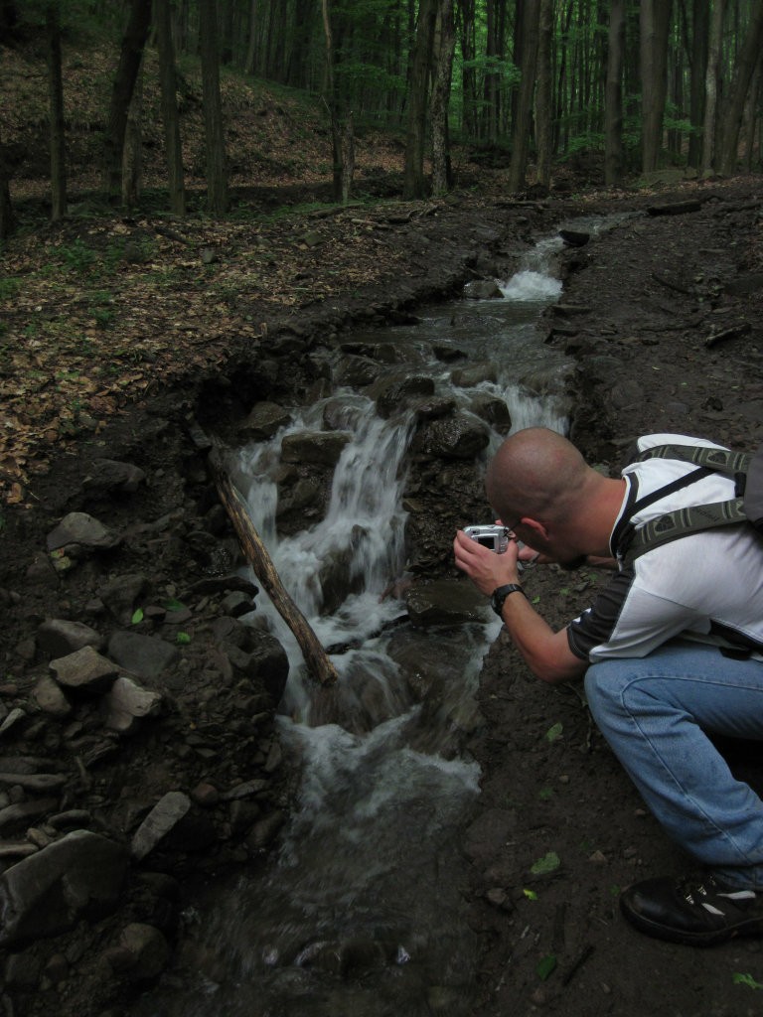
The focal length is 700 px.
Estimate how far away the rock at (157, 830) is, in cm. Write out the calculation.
Edges: (186, 794), (131, 854)
Real span ≈ 37.4 cm
Apparent span = √((186 - 131)² + (854 - 794)²) = 81 px
Depth = focal length × real span / apparent span = 700 × 37.4 / 81 = 323.2 cm
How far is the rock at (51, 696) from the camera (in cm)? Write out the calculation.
Edges: (36, 682), (64, 716)
Real span ≈ 21.6 cm
Apparent span = √((64 - 36)² + (716 - 682)²) = 44 px
Depth = focal length × real span / apparent span = 700 × 21.6 / 44 = 343.6 cm
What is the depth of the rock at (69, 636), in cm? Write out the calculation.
Edges: (40, 648), (99, 634)
Real span ≈ 33.0 cm
Apparent span = √((99 - 40)² + (648 - 634)²) = 61 px
Depth = focal length × real span / apparent span = 700 × 33.0 / 61 = 378.7 cm
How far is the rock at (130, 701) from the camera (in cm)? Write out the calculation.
Edges: (141, 685), (116, 733)
Real span ≈ 26.8 cm
Apparent span = √((141 - 116)² + (733 - 685)²) = 54 px
Depth = focal length × real span / apparent span = 700 × 26.8 / 54 = 347.4 cm
